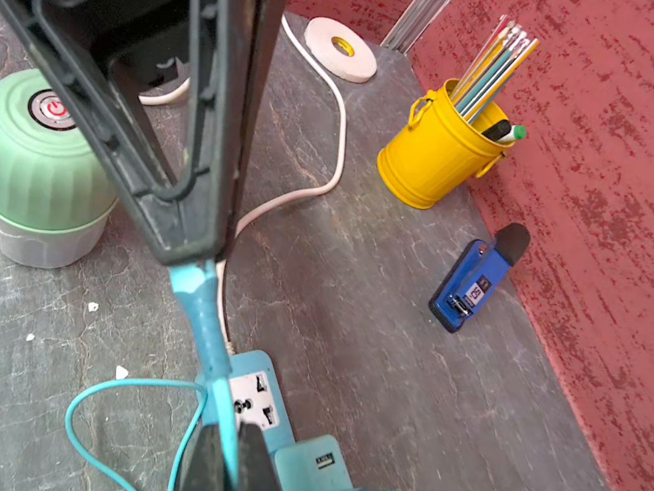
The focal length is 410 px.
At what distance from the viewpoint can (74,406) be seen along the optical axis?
0.782ft

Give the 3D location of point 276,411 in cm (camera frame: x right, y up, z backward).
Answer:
(-3.7, -10.4, -28.6)

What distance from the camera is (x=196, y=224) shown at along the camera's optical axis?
84mm

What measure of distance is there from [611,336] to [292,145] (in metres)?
0.39

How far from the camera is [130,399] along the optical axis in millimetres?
260

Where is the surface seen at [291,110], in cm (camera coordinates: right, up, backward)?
(-4.6, 15.7, -50.8)

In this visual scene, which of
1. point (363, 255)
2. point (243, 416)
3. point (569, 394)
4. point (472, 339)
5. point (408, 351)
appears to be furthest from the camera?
point (569, 394)

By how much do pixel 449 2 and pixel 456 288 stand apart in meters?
0.50

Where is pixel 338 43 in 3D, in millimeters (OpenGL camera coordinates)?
(13, 295, -649)

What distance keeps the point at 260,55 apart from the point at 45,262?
0.24m

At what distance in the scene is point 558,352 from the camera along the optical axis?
22.18 inches

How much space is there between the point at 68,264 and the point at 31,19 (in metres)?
0.24

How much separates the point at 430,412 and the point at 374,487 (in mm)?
91

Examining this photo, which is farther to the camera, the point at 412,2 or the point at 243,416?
the point at 412,2

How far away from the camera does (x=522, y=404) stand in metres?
0.48

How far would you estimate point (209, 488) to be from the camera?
7.4cm

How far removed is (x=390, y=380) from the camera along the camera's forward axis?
0.40 metres

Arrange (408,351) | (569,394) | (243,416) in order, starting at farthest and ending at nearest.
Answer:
(569,394)
(408,351)
(243,416)

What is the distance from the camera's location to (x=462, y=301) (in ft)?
1.48

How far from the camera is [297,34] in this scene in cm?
60.3

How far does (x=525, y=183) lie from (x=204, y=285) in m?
0.59

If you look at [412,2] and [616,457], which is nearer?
[616,457]
